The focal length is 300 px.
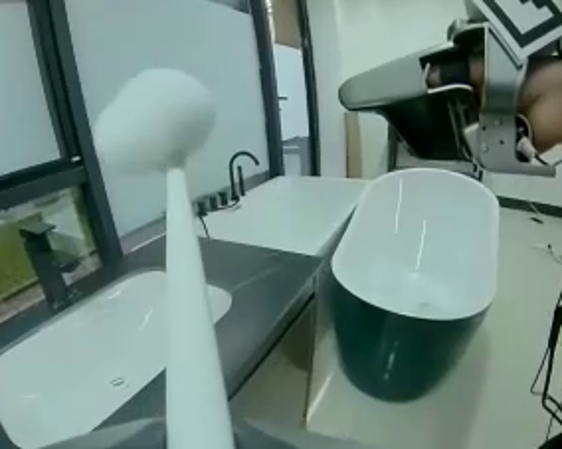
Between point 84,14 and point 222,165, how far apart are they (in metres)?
1.441

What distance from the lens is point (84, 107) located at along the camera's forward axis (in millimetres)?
1176

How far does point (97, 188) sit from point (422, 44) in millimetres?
4360

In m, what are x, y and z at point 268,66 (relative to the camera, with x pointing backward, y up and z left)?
(-2.775, 1.520, 0.071)

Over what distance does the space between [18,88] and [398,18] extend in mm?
4419

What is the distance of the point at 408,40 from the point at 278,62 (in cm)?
204.3

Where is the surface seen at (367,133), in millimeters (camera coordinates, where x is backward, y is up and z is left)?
(-4312, 1287, -1238)

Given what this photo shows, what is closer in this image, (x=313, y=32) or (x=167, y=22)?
(x=167, y=22)

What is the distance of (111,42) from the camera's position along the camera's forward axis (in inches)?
52.76

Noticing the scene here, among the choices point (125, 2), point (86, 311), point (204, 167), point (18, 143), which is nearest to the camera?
point (86, 311)

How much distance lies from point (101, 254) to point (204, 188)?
39.09 inches

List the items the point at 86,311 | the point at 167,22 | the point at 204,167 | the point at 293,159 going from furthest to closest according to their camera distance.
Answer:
the point at 293,159 → the point at 204,167 → the point at 167,22 → the point at 86,311

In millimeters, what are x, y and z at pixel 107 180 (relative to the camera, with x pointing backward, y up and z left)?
(-1428, 260, 915)

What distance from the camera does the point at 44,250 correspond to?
567mm

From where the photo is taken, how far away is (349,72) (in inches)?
152.03

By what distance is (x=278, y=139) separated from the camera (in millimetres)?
3003

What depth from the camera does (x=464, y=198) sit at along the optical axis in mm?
1801

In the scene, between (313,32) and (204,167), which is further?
(313,32)

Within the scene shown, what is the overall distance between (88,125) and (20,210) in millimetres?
516

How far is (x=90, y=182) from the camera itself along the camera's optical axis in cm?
123.6

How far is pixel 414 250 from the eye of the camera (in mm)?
1991

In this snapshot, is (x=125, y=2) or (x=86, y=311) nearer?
(x=86, y=311)

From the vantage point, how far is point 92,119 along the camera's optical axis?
1.292 metres
